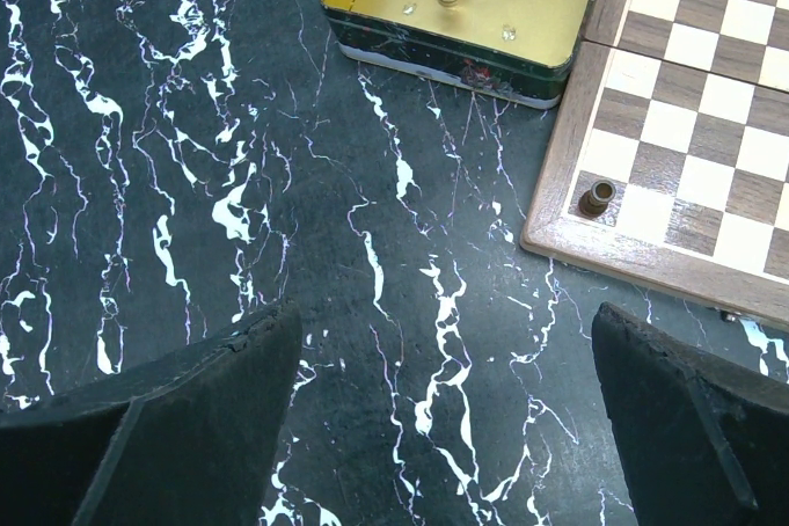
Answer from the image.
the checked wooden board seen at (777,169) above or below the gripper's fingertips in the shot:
Above.
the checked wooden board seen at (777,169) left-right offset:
20.5 cm to the right.
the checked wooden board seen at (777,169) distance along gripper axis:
15.6 cm.
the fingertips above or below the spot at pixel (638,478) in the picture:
Above.
